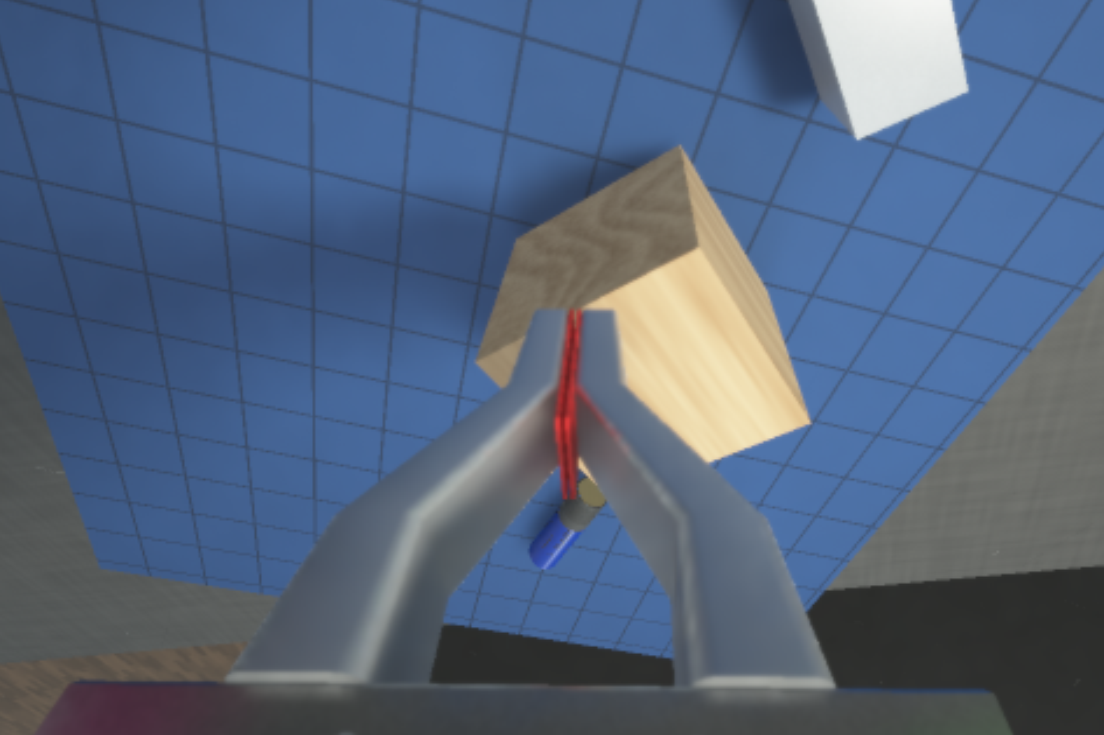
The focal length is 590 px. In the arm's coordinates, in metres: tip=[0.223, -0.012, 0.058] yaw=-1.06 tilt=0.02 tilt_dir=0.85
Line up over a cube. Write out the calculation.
Cube: at (659, 306)
Where the gripper would land: (581, 318)
Error right in the picture ≈ 0.017 m
Error up in the picture ≈ 0.003 m
Picture right, in the arm's axes = (cos(yaw), sin(yaw)) = (cos(-1.06), sin(-1.06)) = (0.489, -0.872)
Picture up, in the arm's axes = (-sin(yaw), cos(yaw)) = (0.872, 0.489)
Move = error right × picture right + error up × picture up = 0.017 × (0.489, -0.872) + 0.003 × (0.872, 0.489) = (0.011, -0.013) m
New position = tip + move = (0.223, -0.012) + (0.011, -0.013) = (0.234, -0.025) m
Length of the move = √(0.011² + (-0.013)²) = 0.017 m
Lined up already (within 0.02 m)? 0.017 < 0.02, so yes
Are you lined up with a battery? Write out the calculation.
Battery: at (566, 523)
Where the gripper would land: (581, 318)
Error right in the picture ≈ -0.016 m
Error up in the picture ≈ -0.140 m
Picture right, in the arm's axes = (cos(yaw), sin(yaw)) = (cos(-1.06), sin(-1.06)) = (0.489, -0.872)
Picture up, in the arm's axes = (-sin(yaw), cos(yaw)) = (0.872, 0.489)
Move = error right × picture right + error up × picture up = -0.016 × (0.489, -0.872) + (-0.140) × (0.872, 0.489) = (-0.130, -0.055) m
New position = tip + move = (0.223, -0.012) + (-0.130, -0.055) = (0.093, -0.067) m
Length of the move = √((-0.130)² + (-0.055)²) = 0.141 m
Lined up (within 0.02 m)? 0.141 ≥ 0.02, so no
